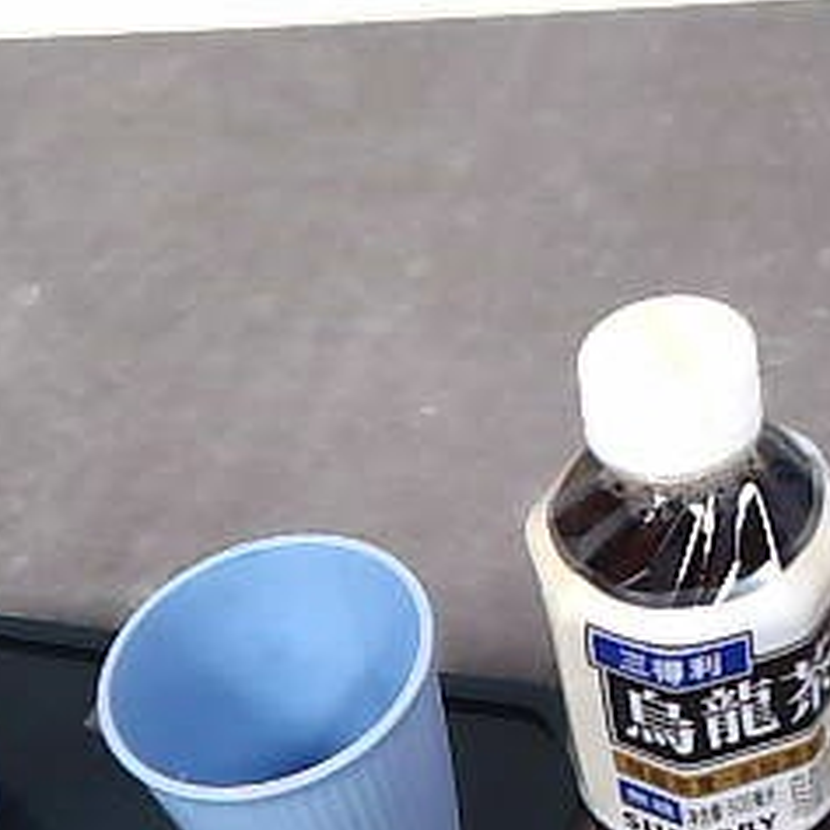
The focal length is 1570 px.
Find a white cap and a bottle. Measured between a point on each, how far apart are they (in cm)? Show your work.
White cap: at (670, 369), depth ≈ 26.8 cm
Bottle: at (695, 551), depth ≈ 27.8 cm
Difference across the image ≈ 3.1 cm
Depth difference = 27.8 - 26.8 = 1.0 cm
Straight-line distance = √(difference across the image² + depth difference²) = √(3.1² + 1.0²) = 3.3 cm
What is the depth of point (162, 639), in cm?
39.9
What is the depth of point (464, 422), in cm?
58.3
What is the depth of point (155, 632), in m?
0.398
